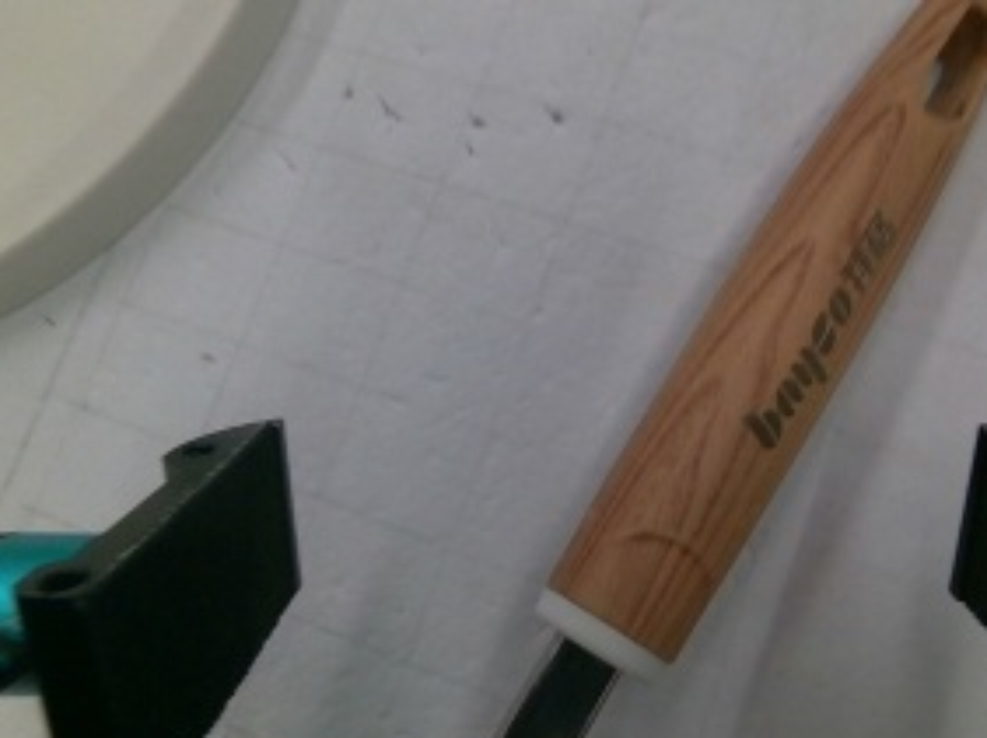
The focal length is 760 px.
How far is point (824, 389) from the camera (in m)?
0.11
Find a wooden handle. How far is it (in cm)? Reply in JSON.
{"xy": [768, 351], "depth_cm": 10.5}
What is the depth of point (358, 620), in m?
0.12
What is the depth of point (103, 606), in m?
0.06
